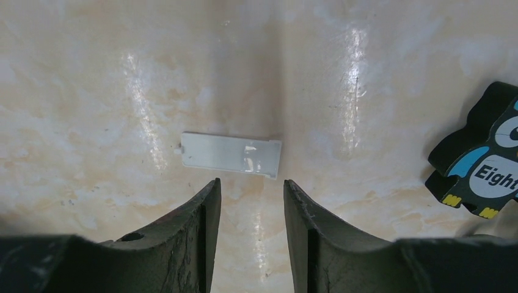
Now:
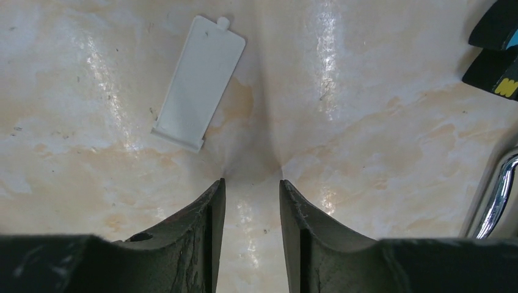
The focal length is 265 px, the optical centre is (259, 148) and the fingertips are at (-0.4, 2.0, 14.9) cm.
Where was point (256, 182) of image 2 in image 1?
[262, 238]
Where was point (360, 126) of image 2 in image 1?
[345, 208]
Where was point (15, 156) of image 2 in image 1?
[91, 204]
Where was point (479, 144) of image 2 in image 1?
[443, 229]
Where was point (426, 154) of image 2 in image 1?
[399, 232]
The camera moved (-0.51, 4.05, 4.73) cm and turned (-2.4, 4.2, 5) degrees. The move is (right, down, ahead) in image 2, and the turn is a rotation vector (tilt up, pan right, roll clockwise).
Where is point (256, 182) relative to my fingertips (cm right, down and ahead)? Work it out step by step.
In image 1: (262, 238)
Lens distortion: small
Corrected for the turn = (262, 238) rotated by (2.4, -4.2, -5) degrees = (250, 226)
Disparity in y = 226 - 182 = 44 px
Pixels from centre = 226 - 148 = 78 px
Depth = (focal length * move down - pixels from centre * move ahead) / disparity = (265 * 4.05 - 78 * 4.73) / 44 = (1073.25 - 368.94) / 44 = 704.31 / 44 = 16.0 cm
Right of the camera = (x - centre x) * depth / focal length = (256 - 259) * 16.0 / 265 = -0.2 cm
Down from the camera = (y - centre y) * depth / focal length = (182 - 148) * 16.0 / 265 = 2.1 cm
Offset = (right, down, depth) - fingertips = (-0.2, 2.1, 16.0) - (-0.4, 2.0, 14.9) = (0.2, 0.1, 1.1) cm
Between the fingers? maybe
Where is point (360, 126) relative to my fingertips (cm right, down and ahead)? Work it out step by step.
In image 1: (345, 208)
Lens distortion: small
Corrected for the turn = (345, 208) rotated by (2.4, -4.2, -5) degrees = (328, 189)
Disparity in y = 189 - 126 = 63 px
Pixels from centre = 189 - 148 = 41 px
Depth = (focal length * move down - pixels from centre * move ahead) / disparity = (265 * 4.05 - 41 * 4.73) / 63 = (1073.25 - 193.93) / 63 = 879.32 / 63 = 14.0 cm
Right of the camera = (x - centre x) * depth / focal length = (360 - 259) * 14.0 / 265 = 5.3 cm
Down from the camera = (y - centre y) * depth / focal length = (126 - 148) * 14.0 / 265 = -1.2 cm
Offset = (right, down, depth) - fingertips = (5.3, -1.2, 14.0) - (-0.4, 2.0, 14.9) = (5.7, -3.2, -0.9) cm
Between the fingers? no
